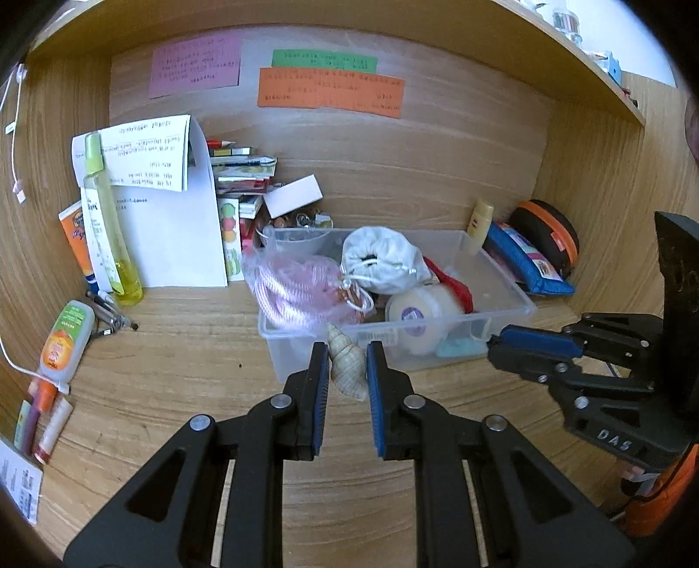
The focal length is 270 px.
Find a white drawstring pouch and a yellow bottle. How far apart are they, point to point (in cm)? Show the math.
White drawstring pouch: at (379, 257), depth ≈ 22.3 cm
Yellow bottle: at (122, 273), depth ≈ 24.2 cm
Difference in the image plane ≈ 30.4 cm
Depth difference = 24.2 - 22.3 = 1.9 cm
Total distance = sqrt(difference in the image plane^2 + depth difference^2) = sqrt(30.4^2 + 1.9^2) = 30.5 cm
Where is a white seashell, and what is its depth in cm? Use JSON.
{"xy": [348, 373], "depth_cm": 12.2}
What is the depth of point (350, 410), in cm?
21.2
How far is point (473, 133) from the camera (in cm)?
37.1
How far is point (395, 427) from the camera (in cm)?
7.3
